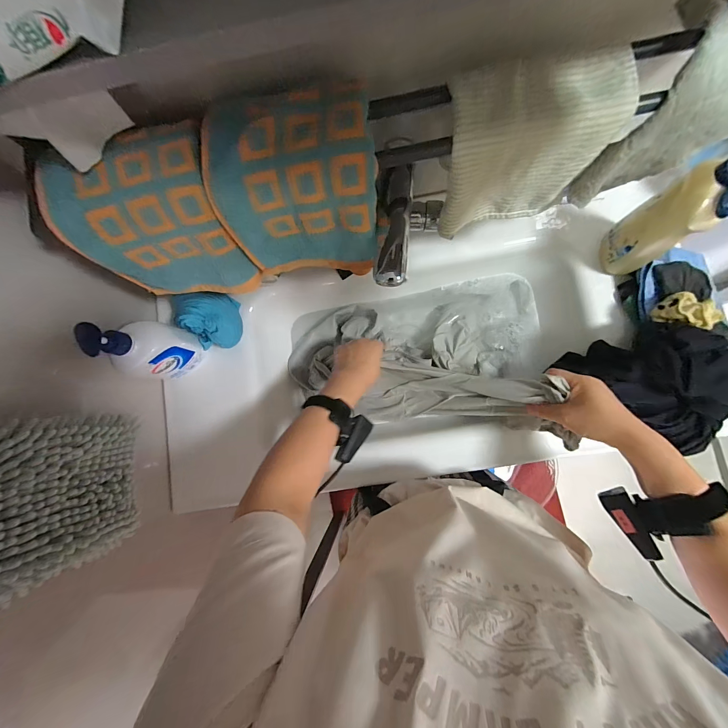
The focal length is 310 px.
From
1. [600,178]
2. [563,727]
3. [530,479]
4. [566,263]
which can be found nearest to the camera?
[563,727]

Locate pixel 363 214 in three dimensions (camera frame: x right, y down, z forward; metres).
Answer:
(0.000, -0.157, 0.329)

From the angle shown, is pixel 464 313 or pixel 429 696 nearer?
pixel 429 696

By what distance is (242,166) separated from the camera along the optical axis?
0.292 metres

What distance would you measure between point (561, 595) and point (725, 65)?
44.8 cm

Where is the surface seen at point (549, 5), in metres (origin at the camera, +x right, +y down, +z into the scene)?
(0.154, -0.299, 0.260)

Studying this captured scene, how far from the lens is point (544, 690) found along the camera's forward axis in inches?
6.84

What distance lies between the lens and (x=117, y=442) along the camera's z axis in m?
0.381

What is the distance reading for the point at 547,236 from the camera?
53.7 centimetres

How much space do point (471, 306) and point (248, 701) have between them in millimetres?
591

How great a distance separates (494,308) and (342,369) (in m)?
0.329

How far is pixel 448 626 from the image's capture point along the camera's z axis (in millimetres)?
206

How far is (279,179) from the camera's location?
29.1cm

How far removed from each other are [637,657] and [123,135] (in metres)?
0.572

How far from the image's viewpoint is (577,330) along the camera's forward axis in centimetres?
51.9

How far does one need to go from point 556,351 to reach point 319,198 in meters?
0.469

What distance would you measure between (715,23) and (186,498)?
2.726ft

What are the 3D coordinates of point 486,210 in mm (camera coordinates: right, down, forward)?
(158, -196, 400)

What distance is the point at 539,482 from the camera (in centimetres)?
108.0

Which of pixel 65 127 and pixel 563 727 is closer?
pixel 563 727

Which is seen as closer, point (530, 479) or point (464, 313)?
point (464, 313)

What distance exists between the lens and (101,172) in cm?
29.4

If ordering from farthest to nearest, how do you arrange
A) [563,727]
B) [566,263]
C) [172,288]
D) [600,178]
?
[566,263] → [172,288] → [600,178] → [563,727]
